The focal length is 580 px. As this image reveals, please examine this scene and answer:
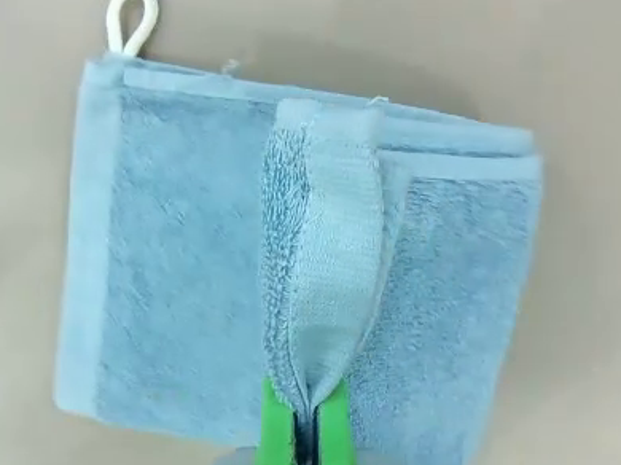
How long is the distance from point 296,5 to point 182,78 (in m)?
0.056

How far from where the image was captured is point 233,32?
0.758ft

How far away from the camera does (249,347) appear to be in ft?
0.826

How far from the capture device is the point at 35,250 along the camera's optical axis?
0.852ft

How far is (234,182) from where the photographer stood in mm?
234

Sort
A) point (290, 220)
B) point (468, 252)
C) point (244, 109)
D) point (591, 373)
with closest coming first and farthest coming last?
point (290, 220) → point (468, 252) → point (244, 109) → point (591, 373)

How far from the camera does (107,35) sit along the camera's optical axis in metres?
0.234

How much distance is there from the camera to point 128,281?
24.8 cm

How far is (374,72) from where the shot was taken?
0.232 metres

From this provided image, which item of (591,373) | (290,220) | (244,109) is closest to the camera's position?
(290,220)

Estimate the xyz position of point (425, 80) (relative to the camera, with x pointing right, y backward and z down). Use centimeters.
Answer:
(4.8, -23.1, -6.3)

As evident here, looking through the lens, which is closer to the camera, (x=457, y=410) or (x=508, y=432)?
(x=457, y=410)

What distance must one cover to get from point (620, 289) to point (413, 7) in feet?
0.520

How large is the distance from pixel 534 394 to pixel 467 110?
0.139 m

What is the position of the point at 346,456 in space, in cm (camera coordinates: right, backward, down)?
(0.8, -11.3, 4.6)

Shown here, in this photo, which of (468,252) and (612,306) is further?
(612,306)

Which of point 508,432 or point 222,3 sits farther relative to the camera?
point 508,432

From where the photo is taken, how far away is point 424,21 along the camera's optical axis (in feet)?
0.739

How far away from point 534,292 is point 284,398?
0.520ft

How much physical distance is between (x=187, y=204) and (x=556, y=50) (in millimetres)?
171

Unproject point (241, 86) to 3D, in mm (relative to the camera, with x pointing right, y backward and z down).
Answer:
(-27, -227, -59)

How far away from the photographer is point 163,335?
0.828ft

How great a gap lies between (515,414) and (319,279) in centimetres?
18.4
